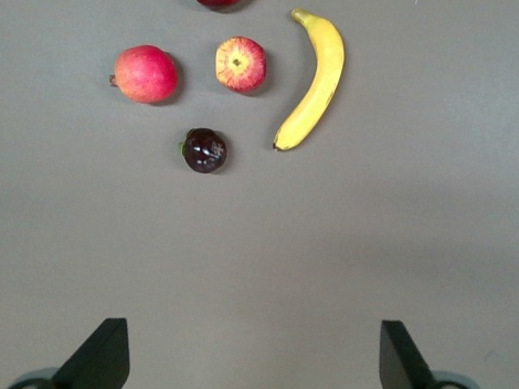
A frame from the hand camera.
**Question:** left or right: which way does the banana seen at (327, 42) go to reach the apple seen at (241, 65)?
**Answer:** left

**Question:** Is the apple seen at (241, 65) under 5 inches across?
**Answer:** yes

